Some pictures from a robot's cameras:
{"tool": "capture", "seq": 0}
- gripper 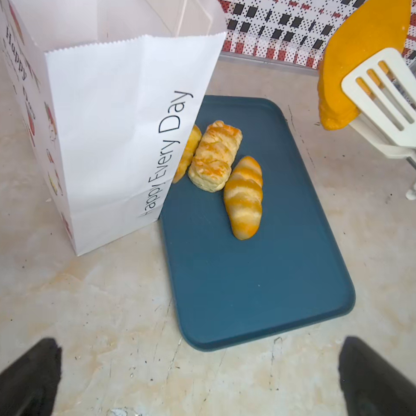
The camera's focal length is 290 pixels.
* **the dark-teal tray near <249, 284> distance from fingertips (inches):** 12.4
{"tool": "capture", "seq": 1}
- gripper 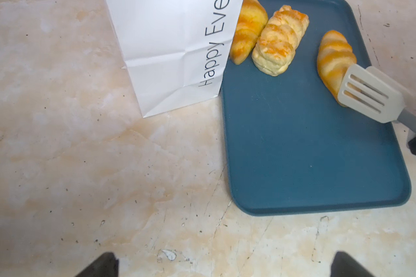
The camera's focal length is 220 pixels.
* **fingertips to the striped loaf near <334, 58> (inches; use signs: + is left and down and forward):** [-6.9, -1.6, +11.6]
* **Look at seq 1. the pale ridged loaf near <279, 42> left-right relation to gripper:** right
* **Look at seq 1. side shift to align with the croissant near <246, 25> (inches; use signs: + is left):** -1.5
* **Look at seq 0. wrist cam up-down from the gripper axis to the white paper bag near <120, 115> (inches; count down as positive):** -1.7
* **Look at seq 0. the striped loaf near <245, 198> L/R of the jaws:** right
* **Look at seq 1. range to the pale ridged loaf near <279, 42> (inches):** 12.7
